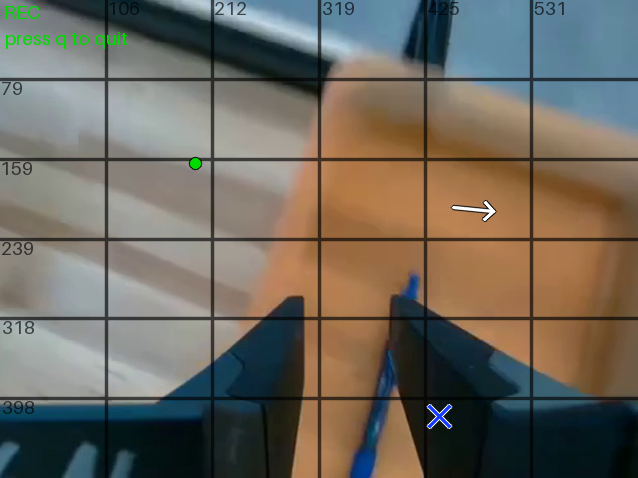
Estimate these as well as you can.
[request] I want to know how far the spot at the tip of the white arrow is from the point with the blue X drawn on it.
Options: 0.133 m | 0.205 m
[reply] 0.205 m
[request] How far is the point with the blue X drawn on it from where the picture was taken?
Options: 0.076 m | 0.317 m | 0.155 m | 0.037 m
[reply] 0.076 m
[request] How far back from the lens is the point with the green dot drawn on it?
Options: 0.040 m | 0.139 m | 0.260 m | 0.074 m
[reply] 0.260 m
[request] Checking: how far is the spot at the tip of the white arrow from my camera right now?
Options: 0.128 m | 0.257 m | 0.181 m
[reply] 0.257 m
